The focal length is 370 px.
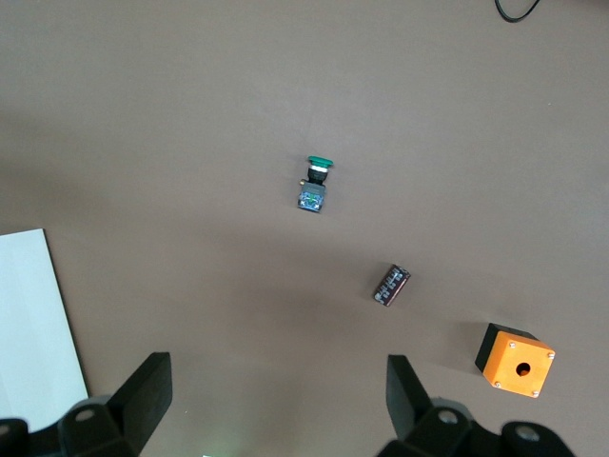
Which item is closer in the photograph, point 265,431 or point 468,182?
point 468,182

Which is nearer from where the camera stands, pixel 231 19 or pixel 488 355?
pixel 231 19

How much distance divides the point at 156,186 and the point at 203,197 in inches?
2.98

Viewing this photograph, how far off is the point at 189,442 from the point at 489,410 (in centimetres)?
51.9

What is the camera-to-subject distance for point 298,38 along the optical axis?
53.5 cm

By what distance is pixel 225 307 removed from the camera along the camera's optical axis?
60.2 cm

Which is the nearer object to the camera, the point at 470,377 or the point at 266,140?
the point at 266,140

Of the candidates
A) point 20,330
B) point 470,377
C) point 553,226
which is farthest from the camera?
point 470,377

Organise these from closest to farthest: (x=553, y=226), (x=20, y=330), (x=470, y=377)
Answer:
(x=20, y=330), (x=553, y=226), (x=470, y=377)

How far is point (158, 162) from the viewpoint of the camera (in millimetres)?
570

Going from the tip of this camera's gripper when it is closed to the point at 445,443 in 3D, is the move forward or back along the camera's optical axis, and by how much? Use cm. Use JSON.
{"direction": "back", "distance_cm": 6.9}

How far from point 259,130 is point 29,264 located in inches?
15.63

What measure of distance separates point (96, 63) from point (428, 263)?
23.39 inches

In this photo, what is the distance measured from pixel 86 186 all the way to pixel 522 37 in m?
0.695

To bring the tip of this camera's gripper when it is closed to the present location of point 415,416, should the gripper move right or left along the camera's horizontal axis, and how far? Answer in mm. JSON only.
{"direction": "right", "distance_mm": 45}

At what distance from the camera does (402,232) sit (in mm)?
574

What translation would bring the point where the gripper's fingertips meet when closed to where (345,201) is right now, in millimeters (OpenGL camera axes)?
(71, 104, -406)

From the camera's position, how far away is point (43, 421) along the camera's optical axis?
0.522 metres

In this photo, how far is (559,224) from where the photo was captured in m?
0.564

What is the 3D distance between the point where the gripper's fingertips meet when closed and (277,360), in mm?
478

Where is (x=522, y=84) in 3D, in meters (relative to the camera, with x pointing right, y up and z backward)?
(0.316, 0.213, -0.534)

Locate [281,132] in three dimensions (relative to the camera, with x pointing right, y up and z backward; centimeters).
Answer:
(-3.9, 14.7, -55.7)

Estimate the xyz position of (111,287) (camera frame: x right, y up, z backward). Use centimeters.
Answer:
(-32.2, -9.4, -60.3)

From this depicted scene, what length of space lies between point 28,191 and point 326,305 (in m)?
0.513

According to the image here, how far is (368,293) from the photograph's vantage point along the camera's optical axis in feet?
1.939

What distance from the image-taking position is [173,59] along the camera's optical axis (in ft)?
1.790

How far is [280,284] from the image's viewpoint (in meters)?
0.593
